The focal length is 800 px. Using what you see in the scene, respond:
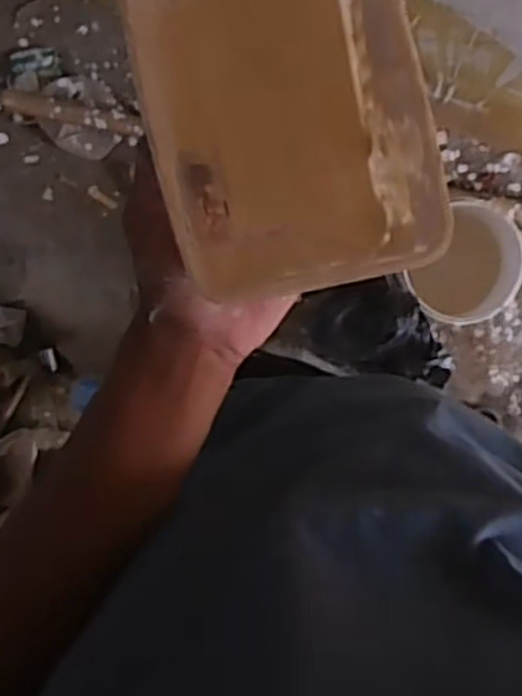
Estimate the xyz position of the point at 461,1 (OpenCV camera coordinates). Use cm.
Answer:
(20.0, -34.8, 79.9)

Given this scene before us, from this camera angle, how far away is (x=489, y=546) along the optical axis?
40.5cm

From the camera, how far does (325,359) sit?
4.384 ft

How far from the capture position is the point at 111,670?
1.023ft

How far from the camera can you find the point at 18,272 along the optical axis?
4.346 feet

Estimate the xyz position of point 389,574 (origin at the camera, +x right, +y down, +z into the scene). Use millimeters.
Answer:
(58, 102, 366)

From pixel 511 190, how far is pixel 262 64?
100.9cm

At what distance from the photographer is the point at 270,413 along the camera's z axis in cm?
50.6

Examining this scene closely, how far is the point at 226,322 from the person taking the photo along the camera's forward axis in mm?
409

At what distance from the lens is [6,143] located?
1319 millimetres

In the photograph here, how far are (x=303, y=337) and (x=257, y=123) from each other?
3.031ft

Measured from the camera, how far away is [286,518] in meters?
0.391

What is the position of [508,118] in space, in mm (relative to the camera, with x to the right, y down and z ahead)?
(363, -339, 1177)

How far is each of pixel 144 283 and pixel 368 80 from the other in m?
0.149

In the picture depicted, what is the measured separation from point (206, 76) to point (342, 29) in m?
0.072

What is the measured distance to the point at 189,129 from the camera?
406mm
